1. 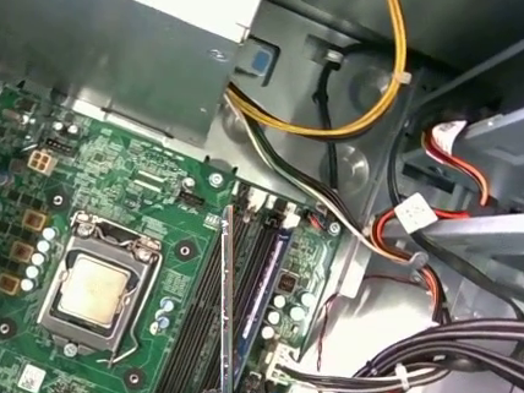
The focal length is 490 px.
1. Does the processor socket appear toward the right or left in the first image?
left
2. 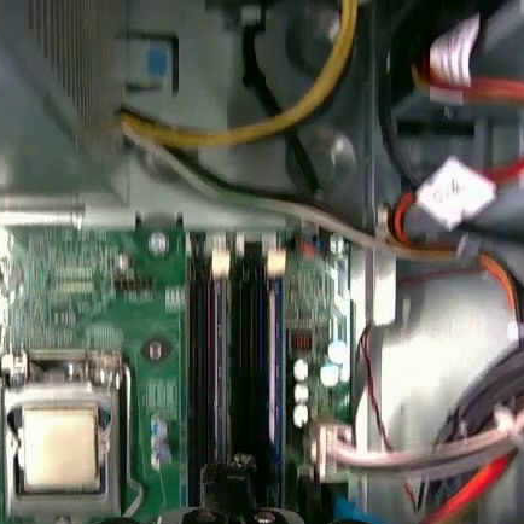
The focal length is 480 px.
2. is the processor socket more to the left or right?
left
